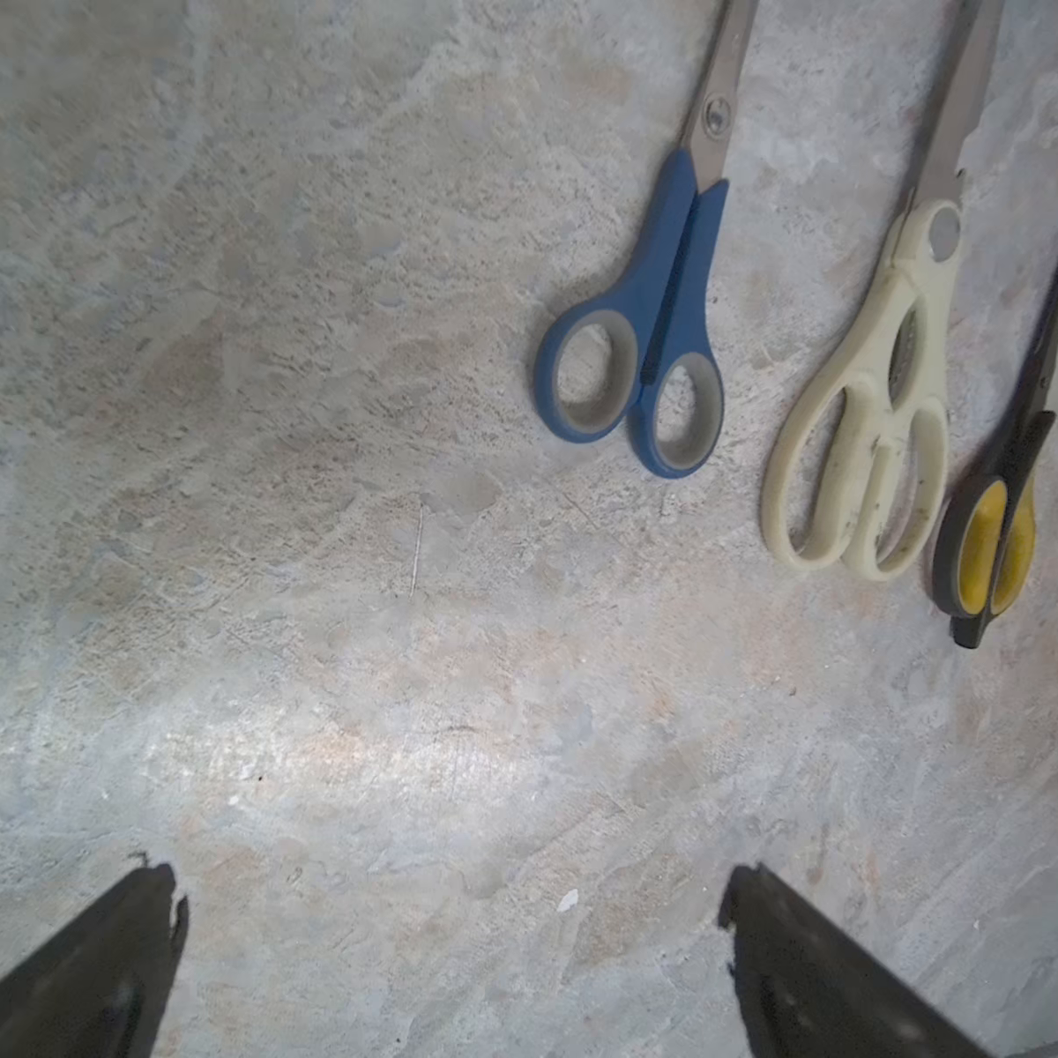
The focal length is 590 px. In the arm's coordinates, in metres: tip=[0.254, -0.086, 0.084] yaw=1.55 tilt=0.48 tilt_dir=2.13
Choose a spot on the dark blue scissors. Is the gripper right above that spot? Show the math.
Dark blue scissors: pixel (651, 306)
Going straight down, the gripper lands at: (347, 696)
Gap right in the image ~ 0.086 m
Gap up in the image ~ 0.097 m
Image right, in the arm's axes = (cos(yaw), sin(yaw)) = (cos(1.55), sin(1.55)) = (0.021, 1.000)
Image up, in the arm's axes = (-sin(yaw), cos(yaw)) = (-1.000, 0.021)
Move = gap right * image right + gap up * image up = 0.086 * (0.021, 1.000) + 0.097 * (-1.000, 0.021) = (-0.095, 0.088) m
Goal = tip + move = (0.254, -0.086) + (-0.095, 0.088) = (0.159, 0.002) m
Distance to move = sqrt((-0.095)**2 + 0.088**2) = 0.129 m
Lined up (within 0.02 m)? 0.129 >= 0.02, so no
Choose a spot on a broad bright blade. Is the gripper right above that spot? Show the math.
Broad bright blade: pixel (968, 75)
Going straight down, the gripper lands at: (347, 696)
Gap right in the image ~ 0.208 m
Gap up in the image ~ 0.170 m
Image right, in the arm's axes = (cos(yaw), sin(yaw)) = (cos(1.55), sin(1.55)) = (0.021, 1.000)
Image up, in the arm's axes = (-sin(yaw), cos(yaw)) = (-1.000, 0.021)
Move = gap right * image right + gap up * image up = 0.208 * (0.021, 1.000) + 0.170 * (-1.000, 0.021) = (-0.166, 0.212) m
Goal = tip + move = (0.254, -0.086) + (-0.166, 0.212) = (0.088, 0.126) m
Distance to move = sqrt((-0.166)**2 + 0.212**2) = 0.269 m
Lined up (within 0.02 m)? 0.269 >= 0.02, so no
